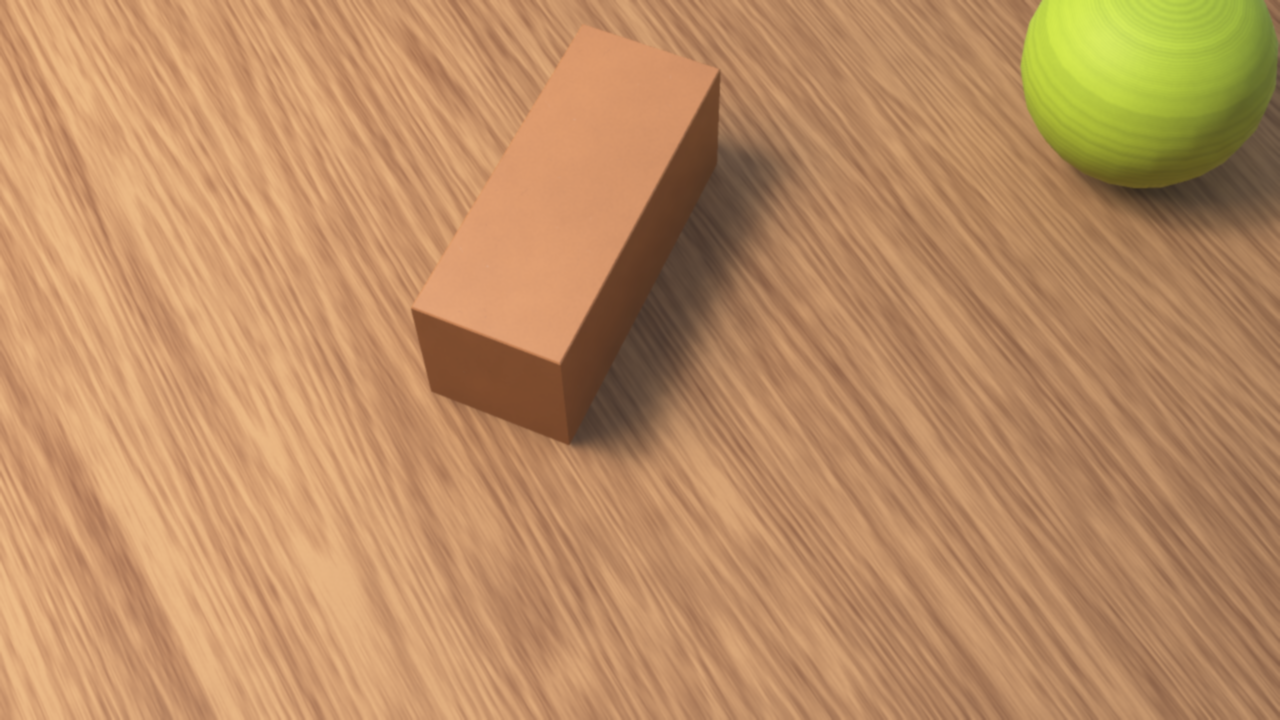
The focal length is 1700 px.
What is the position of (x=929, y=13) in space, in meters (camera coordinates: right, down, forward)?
(0.095, -0.114, 0.559)

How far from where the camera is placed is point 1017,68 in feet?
1.793

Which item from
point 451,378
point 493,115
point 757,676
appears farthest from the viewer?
point 493,115

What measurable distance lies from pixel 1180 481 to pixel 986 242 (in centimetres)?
9.2

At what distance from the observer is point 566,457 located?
0.477 meters

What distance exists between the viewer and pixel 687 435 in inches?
18.90

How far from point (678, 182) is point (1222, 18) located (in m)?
0.158

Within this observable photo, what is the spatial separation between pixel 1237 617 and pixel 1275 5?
0.220m

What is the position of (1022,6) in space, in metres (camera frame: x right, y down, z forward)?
(0.126, -0.116, 0.560)

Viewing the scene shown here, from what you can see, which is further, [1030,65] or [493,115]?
[493,115]

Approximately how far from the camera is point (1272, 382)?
1.594ft

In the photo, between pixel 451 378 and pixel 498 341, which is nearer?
pixel 498 341

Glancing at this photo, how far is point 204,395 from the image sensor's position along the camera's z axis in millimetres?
489

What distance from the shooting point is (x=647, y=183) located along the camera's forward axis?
46.9 centimetres

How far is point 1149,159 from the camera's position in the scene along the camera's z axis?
1.587ft

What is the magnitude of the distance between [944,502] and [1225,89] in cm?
13.9

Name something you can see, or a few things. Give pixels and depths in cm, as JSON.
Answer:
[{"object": "block", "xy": [570, 233], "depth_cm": 46.1}]

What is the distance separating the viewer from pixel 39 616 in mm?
455
